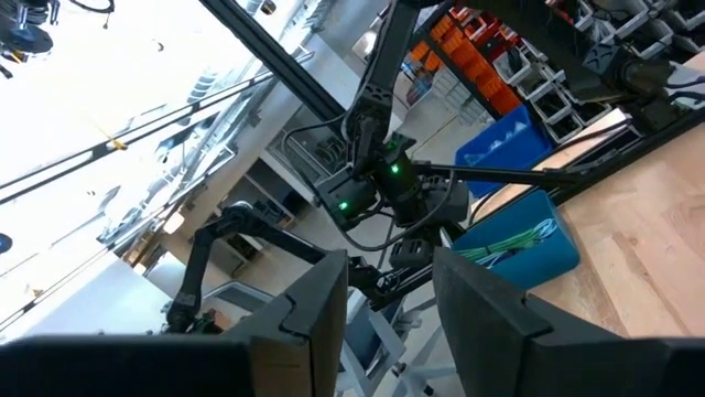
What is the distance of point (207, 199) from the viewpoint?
5.468m

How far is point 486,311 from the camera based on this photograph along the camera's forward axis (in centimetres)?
7.0

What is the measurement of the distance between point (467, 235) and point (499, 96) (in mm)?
2209

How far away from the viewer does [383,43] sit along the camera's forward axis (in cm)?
47.2

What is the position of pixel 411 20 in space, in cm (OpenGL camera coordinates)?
(7.7, 24.2, -47.5)

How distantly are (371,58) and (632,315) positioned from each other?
43.3 centimetres

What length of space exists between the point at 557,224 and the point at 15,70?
340.5 cm

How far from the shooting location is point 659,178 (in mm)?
489

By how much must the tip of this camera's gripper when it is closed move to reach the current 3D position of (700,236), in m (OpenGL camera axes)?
(0.372, -0.021, -0.280)

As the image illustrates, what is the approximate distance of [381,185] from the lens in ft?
1.635

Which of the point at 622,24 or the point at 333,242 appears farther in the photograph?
the point at 333,242

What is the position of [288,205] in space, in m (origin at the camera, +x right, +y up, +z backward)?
(-1.042, -0.079, -5.629)

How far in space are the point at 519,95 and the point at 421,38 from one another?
823mm

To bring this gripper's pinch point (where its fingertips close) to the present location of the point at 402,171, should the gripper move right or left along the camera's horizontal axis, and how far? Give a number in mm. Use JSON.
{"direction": "right", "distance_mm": 56}

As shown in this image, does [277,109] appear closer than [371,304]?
No

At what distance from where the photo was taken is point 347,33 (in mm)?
5053

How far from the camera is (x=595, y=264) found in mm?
468

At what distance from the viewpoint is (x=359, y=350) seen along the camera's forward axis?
130.5 centimetres

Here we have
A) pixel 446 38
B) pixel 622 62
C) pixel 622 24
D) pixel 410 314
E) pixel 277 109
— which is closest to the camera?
pixel 622 62

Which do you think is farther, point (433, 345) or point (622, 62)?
point (433, 345)

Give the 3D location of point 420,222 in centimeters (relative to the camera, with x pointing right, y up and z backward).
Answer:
(9.4, -3.1, -50.5)

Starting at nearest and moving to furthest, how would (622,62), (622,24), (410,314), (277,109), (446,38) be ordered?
1. (622,62)
2. (410,314)
3. (622,24)
4. (446,38)
5. (277,109)

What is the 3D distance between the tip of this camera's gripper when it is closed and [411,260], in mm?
396

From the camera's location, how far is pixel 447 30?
2432 millimetres

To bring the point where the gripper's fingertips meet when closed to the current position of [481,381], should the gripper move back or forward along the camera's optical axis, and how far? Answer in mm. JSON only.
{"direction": "back", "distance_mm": 36}

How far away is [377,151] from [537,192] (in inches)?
10.79

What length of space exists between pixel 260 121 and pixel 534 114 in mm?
4141
